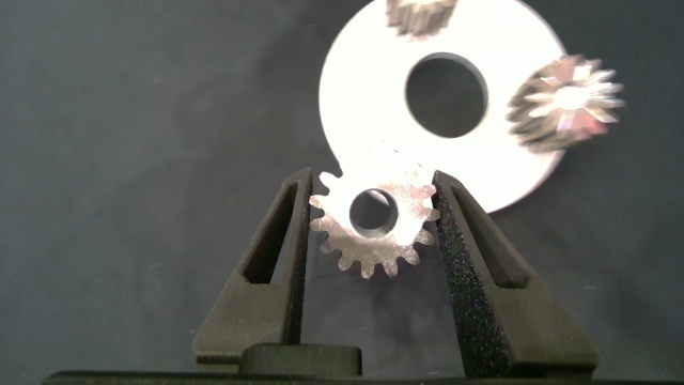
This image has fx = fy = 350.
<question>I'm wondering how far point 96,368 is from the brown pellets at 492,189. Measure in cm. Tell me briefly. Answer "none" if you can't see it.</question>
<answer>none</answer>
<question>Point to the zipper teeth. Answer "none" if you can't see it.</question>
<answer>none</answer>
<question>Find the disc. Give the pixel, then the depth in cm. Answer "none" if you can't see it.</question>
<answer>363,75, 20.2 centimetres</answer>
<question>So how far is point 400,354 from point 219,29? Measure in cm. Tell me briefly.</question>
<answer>The distance of point 400,354 from point 219,29 is about 21.8 centimetres.</answer>
